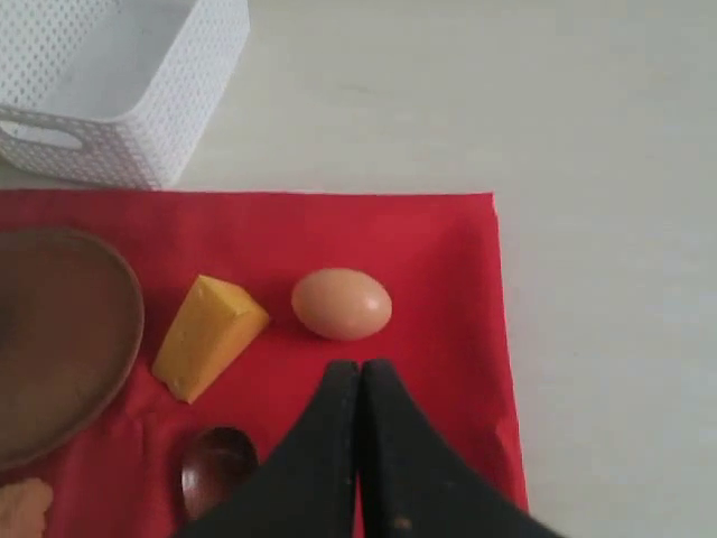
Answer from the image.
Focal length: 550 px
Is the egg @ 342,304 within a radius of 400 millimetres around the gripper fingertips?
Yes
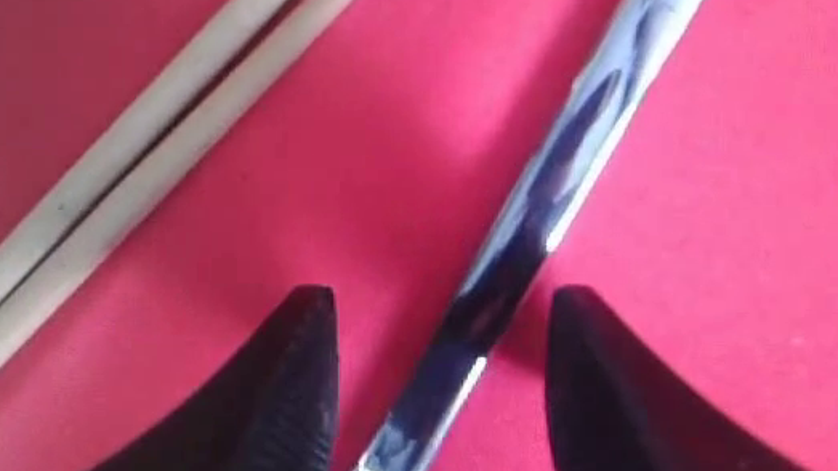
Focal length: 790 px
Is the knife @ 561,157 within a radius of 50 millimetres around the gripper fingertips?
Yes
